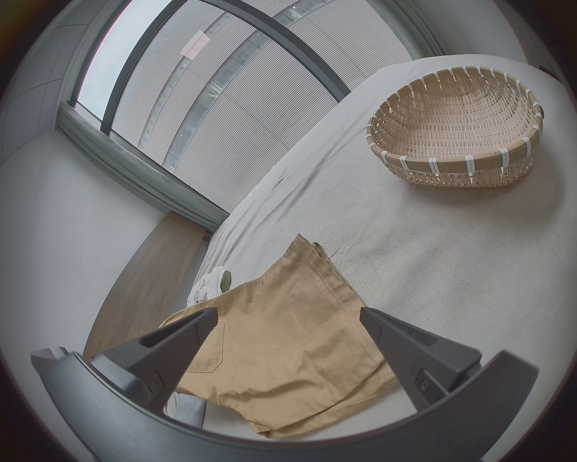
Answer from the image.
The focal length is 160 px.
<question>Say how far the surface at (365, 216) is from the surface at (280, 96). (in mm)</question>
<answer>1165 mm</answer>
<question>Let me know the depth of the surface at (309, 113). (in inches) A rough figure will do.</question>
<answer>38 in</answer>
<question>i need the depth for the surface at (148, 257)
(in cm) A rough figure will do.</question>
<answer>86 cm</answer>
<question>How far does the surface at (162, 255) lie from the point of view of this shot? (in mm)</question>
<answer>945 mm</answer>
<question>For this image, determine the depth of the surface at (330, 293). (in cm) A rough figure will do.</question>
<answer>20 cm</answer>
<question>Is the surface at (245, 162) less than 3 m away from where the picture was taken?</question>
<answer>yep</answer>
